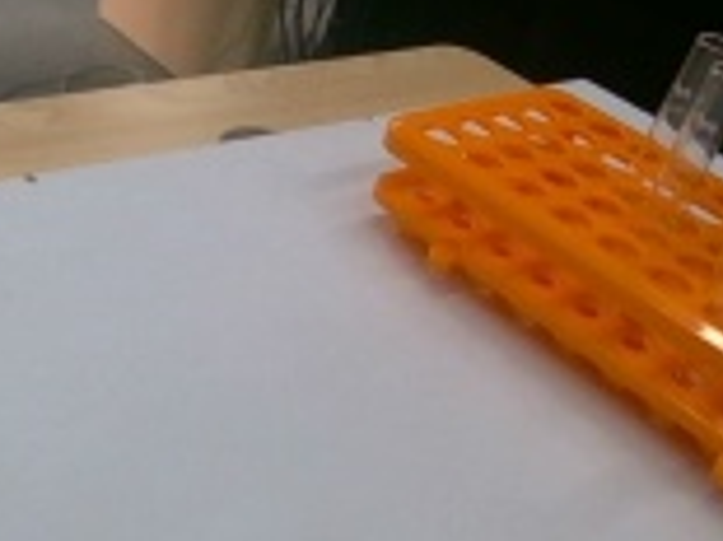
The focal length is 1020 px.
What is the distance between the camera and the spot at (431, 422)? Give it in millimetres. 353 mm
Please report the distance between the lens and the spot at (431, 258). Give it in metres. 0.417 m
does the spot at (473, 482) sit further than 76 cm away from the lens no
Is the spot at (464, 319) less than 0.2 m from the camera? no
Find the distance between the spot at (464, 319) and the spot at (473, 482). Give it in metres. 0.093 m
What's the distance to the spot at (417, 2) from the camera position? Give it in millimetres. 1555 mm
